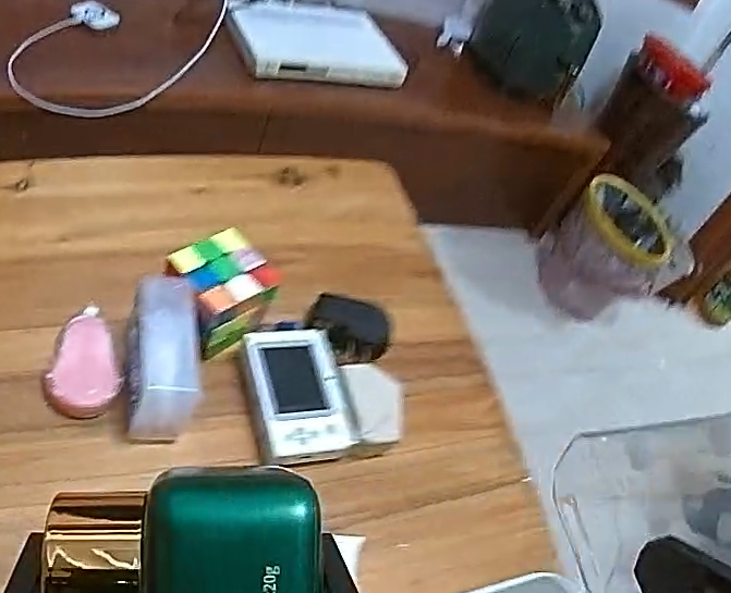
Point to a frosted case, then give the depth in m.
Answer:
(165, 366), 0.347 m

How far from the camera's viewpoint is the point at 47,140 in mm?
1009

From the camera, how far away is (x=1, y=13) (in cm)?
104.8

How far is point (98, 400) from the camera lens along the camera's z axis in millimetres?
362

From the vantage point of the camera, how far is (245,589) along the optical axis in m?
0.082

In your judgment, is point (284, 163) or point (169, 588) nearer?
point (169, 588)

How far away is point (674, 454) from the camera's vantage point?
0.146 meters

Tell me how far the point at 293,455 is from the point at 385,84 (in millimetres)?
1018

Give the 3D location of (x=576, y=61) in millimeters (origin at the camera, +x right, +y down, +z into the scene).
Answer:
(504, -530, 1412)

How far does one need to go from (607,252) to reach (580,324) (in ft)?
0.827

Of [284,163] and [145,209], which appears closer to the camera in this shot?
[145,209]

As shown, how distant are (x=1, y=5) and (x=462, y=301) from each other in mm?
1148

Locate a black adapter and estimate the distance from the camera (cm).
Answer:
(349, 320), 46.5 cm

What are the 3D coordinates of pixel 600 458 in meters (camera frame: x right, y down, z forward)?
(0.061, 0.038, 0.158)

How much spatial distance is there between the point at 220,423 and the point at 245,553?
0.331m

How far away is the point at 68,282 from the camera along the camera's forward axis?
0.421m

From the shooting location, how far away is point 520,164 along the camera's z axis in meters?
1.511

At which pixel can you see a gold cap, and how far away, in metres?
[92, 572], 0.087 metres

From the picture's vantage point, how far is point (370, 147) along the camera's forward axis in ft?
4.301

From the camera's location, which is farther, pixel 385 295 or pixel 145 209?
pixel 385 295
